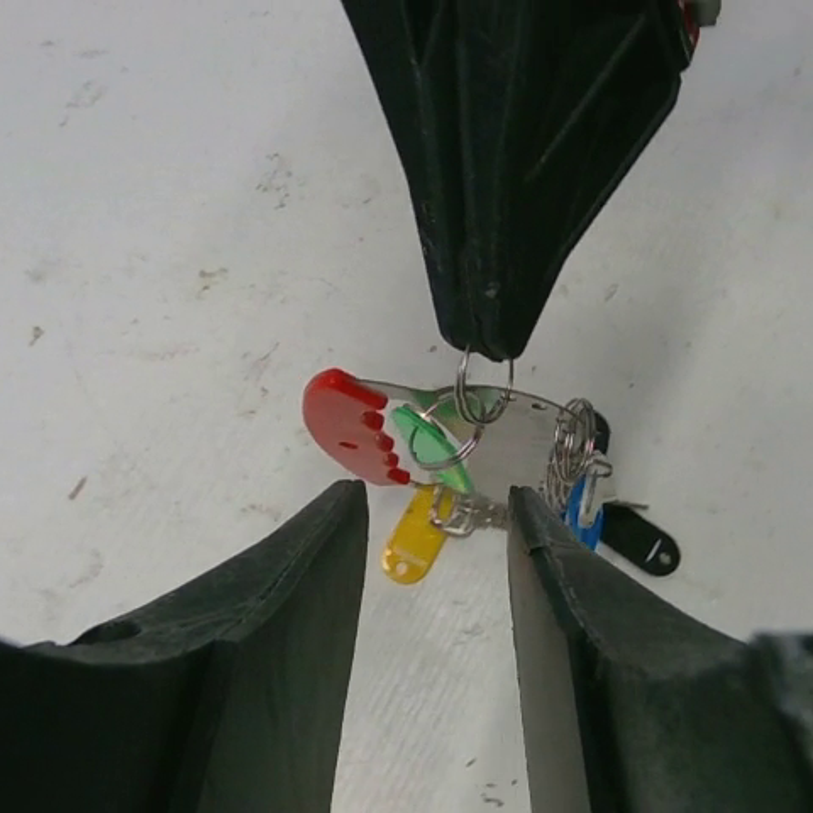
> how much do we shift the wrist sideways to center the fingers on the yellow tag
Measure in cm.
left by 1.5
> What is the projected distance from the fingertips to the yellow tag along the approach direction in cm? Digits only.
8.1
